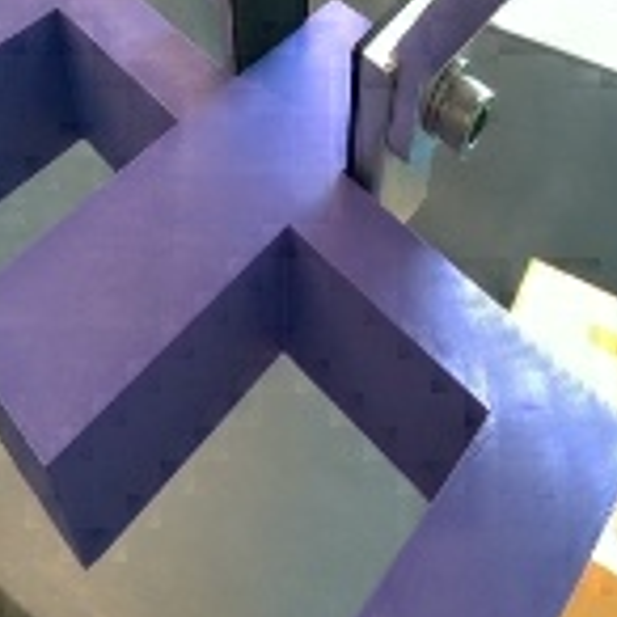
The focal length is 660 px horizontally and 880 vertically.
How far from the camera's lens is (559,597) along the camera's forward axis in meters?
0.09

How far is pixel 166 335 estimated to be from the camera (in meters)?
0.11

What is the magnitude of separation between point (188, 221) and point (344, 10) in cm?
6.0

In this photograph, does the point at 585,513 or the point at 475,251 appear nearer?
the point at 585,513

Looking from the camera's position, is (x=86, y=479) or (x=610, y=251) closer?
(x=86, y=479)

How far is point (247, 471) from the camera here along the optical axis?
0.30 m

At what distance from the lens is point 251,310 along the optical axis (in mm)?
120

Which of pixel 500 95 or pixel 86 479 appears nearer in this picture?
pixel 86 479

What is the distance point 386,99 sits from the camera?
0.11m

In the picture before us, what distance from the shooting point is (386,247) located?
11.8 cm

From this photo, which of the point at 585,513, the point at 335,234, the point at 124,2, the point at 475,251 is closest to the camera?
the point at 585,513

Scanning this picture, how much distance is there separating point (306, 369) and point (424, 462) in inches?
1.10

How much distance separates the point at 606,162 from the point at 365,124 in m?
0.42

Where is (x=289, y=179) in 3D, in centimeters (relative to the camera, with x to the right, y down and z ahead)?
(-0.4, -1.8, 12.4)

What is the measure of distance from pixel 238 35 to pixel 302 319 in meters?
0.05

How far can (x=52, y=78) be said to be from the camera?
0.505 ft

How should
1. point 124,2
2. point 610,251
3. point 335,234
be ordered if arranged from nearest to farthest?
1. point 335,234
2. point 124,2
3. point 610,251

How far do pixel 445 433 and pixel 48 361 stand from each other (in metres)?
0.07

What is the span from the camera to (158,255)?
0.372 feet

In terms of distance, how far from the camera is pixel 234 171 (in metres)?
0.12

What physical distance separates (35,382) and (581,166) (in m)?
0.46

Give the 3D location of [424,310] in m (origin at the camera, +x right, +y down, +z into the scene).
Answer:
(0.019, 0.000, 0.112)

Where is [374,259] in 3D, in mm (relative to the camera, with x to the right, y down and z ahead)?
(11, -6, 116)
